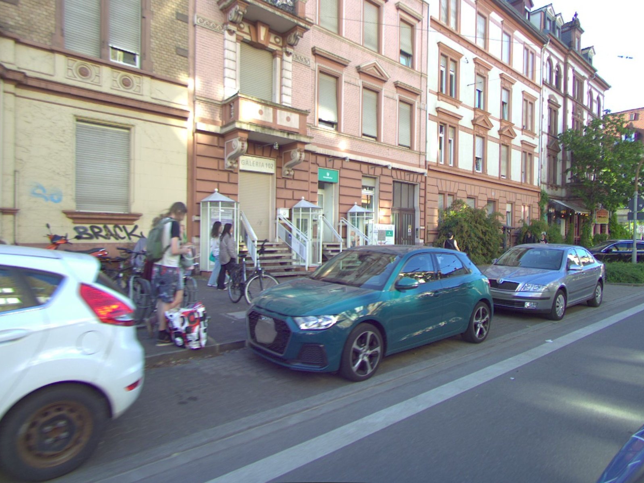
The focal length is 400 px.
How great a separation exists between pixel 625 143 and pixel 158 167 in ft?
101

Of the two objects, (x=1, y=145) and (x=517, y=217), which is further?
(x=517, y=217)

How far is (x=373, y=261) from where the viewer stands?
625cm

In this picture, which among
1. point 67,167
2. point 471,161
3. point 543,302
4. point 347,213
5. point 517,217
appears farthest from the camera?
point 517,217

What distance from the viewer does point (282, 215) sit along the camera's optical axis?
13.7 meters

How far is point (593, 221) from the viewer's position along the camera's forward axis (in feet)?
98.7

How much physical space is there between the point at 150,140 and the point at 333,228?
7.54m

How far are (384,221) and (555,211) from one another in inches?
797

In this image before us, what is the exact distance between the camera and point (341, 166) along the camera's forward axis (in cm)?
1605

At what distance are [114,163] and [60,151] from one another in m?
1.29

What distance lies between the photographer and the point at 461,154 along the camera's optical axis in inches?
859

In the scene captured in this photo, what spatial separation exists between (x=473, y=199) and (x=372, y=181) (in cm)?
860

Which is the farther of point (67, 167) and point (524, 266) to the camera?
point (67, 167)

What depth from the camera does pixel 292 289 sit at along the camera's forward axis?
4853 millimetres

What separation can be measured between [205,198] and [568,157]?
30.9 meters

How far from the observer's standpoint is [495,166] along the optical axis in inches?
957

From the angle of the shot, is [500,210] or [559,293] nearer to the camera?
[559,293]

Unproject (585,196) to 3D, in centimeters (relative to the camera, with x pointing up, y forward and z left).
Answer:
(335, 3098, -2049)

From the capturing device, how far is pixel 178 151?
38.4 ft

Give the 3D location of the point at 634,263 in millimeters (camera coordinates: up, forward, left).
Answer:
(-849, 16029, -12583)

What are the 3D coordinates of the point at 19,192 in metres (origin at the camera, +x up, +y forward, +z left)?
(1.09, 9.32, 7.04)

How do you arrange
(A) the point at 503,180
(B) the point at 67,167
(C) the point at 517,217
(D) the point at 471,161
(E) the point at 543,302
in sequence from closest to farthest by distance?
1. (E) the point at 543,302
2. (B) the point at 67,167
3. (D) the point at 471,161
4. (A) the point at 503,180
5. (C) the point at 517,217

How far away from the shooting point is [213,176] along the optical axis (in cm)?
1236
